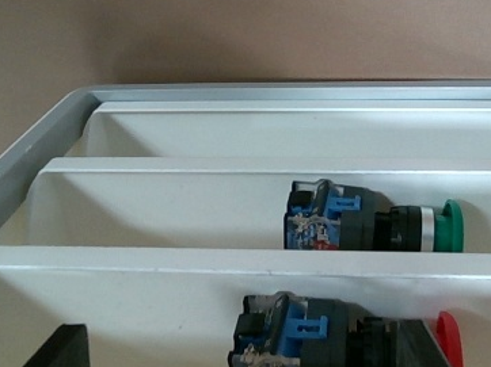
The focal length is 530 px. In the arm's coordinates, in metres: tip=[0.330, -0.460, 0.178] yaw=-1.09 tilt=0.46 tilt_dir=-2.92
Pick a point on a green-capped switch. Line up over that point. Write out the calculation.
Green-capped switch: pixel (370, 220)
Where the gripper would land: (246, 335)
Gap right in the image ≈ 0.041 m
Gap up in the image ≈ -0.011 m (as if seen from straight overhead; perspective puts the point's pixel above the landing spot)
Image right, in the arm's axes = (cos(yaw), sin(yaw)) = (cos(-1.09), sin(-1.09)) = (0.462, -0.887)
Image up, in the arm's axes = (-sin(yaw), cos(yaw)) = (0.887, 0.462)
Move = gap right · image right + gap up · image up = 0.041 · (0.462, -0.887) + (-0.011) · (0.887, 0.462) = (0.009, -0.041) m
Target = tip + move = (0.330, -0.460) + (0.009, -0.041) = (0.339, -0.501) m
Distance to move = √(0.009² + (-0.041)²) = 0.042 m
Already lined up (within 0.02 m)? 0.042 ≥ 0.02, so no
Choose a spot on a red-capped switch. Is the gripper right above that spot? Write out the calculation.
Red-capped switch: pixel (309, 359)
Where the gripper would land: (246, 335)
Gap right in the image ≈ 0.019 m
Gap up in the image ≈ -0.016 m
Image right, in the arm's axes = (cos(yaw), sin(yaw)) = (cos(-1.09), sin(-1.09)) = (0.462, -0.887)
Image up, in the arm's axes = (-sin(yaw), cos(yaw)) = (0.887, 0.462)
Move = gap right · image right + gap up · image up = 0.019 · (0.462, -0.887) + (-0.016) · (0.887, 0.462) = (-0.005, -0.024) m
Target = tip + move = (0.330, -0.460) + (-0.005, -0.024) = (0.325, -0.484) m
Distance to move = √((-0.005)² + (-0.024)²) = 0.025 m
Lined up (within 0.02 m)? 0.025 ≥ 0.02, so no
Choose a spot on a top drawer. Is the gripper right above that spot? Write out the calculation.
Top drawer: pixel (113, 308)
Where the gripper would land: (246, 335)
Gap right in the image ≈ -0.058 m
Gap up in the image ≈ -0.020 m (as if seen from straight overhead; perspective puts the point's pixel above the landing spot)
Image right, in the arm's axes = (cos(yaw), sin(yaw)) = (cos(-1.09), sin(-1.09)) = (0.462, -0.887)
Image up, in the arm's axes = (-sin(yaw), cos(yaw)) = (0.887, 0.462)
Move = gap right · image right + gap up · image up = -0.058 · (0.462, -0.887) + (-0.020) · (0.887, 0.462) = (-0.045, 0.042) m
Target = tip + move = (0.330, -0.460) + (-0.045, 0.042) = (0.285, -0.418) m
Distance to move = √((-0.045)² + 0.042²) = 0.062 m
Lined up (within 0.02 m)? 0.062 ≥ 0.02, so no
